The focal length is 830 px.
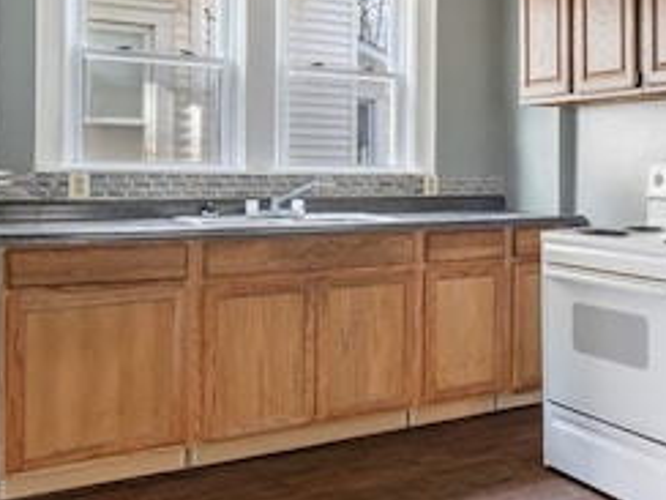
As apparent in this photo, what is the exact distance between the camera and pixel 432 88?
4.23 m

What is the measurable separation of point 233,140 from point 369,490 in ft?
5.70

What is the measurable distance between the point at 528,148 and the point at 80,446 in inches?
95.6

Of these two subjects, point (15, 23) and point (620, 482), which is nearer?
point (620, 482)

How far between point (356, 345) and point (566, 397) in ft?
2.94

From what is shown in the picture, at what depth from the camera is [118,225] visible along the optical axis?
339 cm

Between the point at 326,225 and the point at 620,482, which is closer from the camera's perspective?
the point at 620,482

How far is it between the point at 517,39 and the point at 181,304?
2286 millimetres

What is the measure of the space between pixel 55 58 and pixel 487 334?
211 cm

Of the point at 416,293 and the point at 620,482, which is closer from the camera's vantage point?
the point at 620,482

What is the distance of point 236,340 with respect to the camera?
3.22 metres

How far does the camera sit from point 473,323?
11.9 feet

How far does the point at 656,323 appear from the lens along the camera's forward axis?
2470mm

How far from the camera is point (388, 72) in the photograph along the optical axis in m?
4.26

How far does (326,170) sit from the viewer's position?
4063 millimetres

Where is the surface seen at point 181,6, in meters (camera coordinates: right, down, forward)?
(-0.65, -1.10, 3.87)

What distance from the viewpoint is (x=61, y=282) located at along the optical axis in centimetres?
300

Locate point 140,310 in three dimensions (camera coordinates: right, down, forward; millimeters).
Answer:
(-631, 197, 3090)

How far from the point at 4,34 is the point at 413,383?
83.1 inches

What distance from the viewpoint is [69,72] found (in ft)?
11.9

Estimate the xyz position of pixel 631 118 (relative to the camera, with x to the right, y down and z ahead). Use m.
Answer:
(1.34, -0.59, 3.51)
